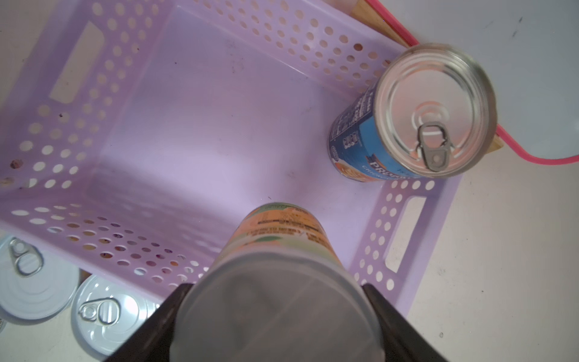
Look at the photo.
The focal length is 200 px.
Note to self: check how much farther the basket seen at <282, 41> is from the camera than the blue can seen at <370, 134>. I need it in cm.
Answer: By about 7.1 centimetres.
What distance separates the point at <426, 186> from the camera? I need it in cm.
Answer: About 18.1 centimetres.
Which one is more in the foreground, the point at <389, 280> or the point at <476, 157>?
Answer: The closer one is the point at <476, 157>.
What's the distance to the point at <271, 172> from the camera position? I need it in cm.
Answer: Estimated at 24.1 centimetres.
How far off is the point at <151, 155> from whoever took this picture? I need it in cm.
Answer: The camera is 23.2 centimetres from the point at <151, 155>.
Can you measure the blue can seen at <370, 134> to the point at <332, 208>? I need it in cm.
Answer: Roughly 11.5 centimetres.
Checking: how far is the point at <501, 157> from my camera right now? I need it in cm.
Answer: It's about 26.4 centimetres away.
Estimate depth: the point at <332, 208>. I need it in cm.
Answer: Roughly 24.4 centimetres.
